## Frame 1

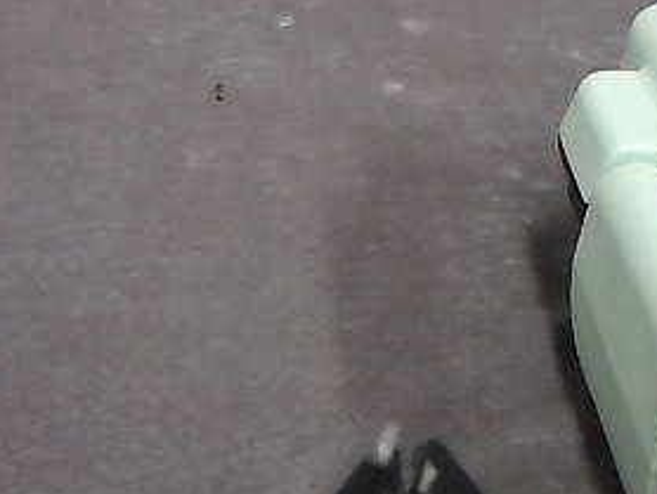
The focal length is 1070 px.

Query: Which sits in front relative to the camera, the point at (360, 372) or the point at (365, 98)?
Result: point at (360, 372)
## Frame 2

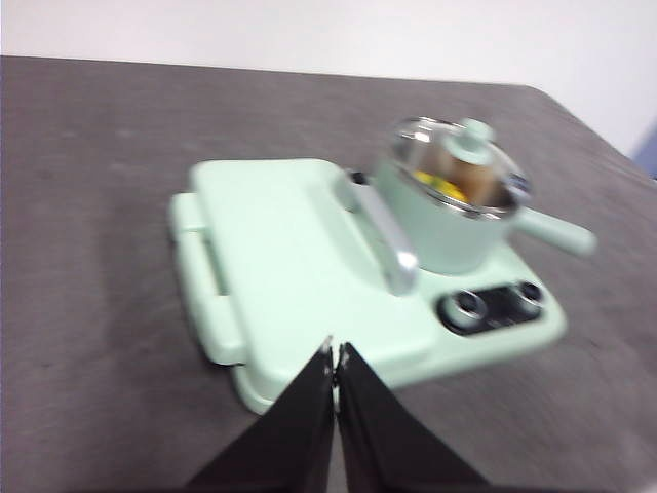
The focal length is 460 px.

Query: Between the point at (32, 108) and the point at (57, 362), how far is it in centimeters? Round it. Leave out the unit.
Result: 38
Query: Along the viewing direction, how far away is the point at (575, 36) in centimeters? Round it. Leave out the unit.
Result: 108
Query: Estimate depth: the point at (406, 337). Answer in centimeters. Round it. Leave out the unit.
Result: 38
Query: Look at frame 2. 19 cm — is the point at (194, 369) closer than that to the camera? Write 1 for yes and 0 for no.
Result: 0
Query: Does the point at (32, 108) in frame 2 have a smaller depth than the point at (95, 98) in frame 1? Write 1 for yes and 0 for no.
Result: 0
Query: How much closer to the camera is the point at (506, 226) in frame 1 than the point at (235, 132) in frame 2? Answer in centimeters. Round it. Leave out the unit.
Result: 29
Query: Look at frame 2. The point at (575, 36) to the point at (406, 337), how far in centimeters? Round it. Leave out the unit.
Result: 102
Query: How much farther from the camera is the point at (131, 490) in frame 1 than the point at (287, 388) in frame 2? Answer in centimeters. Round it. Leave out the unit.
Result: 18
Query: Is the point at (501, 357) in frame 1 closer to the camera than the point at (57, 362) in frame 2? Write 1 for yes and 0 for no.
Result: 1
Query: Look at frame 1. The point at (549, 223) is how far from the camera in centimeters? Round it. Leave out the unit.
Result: 38
